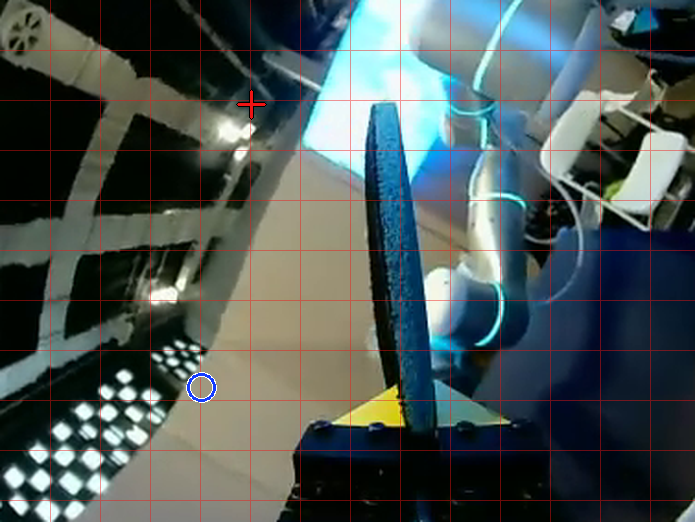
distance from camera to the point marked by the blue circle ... 2.55 metres.
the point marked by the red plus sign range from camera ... 6.17 metres.
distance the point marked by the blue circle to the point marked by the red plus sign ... 5.08 metres.
